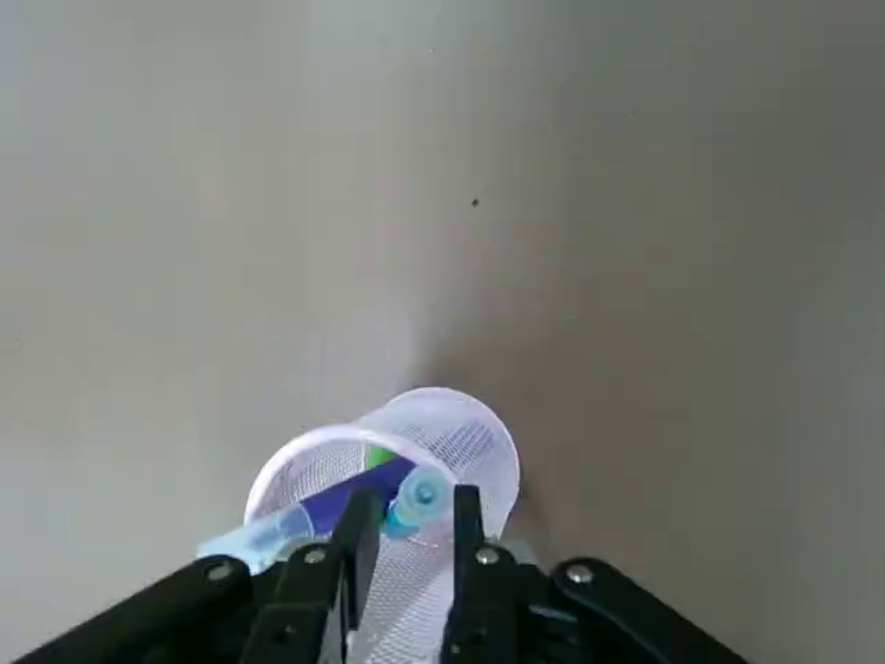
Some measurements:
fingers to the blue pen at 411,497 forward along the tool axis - 2 centimeters
